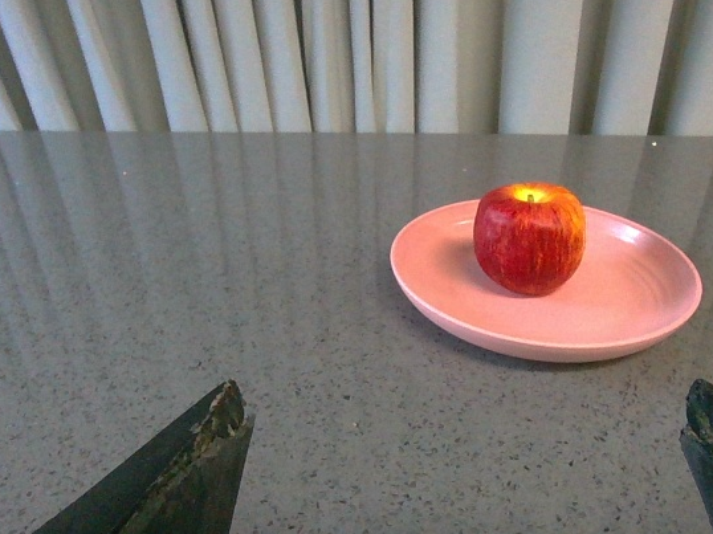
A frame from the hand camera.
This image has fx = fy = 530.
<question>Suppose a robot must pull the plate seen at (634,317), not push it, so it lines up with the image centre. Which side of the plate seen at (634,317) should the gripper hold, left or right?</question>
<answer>Left</answer>
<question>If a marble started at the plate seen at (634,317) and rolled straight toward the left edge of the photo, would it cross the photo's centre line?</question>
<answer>Yes</answer>
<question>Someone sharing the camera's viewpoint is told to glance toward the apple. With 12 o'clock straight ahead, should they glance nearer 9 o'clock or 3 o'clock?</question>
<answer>3 o'clock</answer>
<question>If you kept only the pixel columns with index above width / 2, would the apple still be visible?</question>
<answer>Yes</answer>
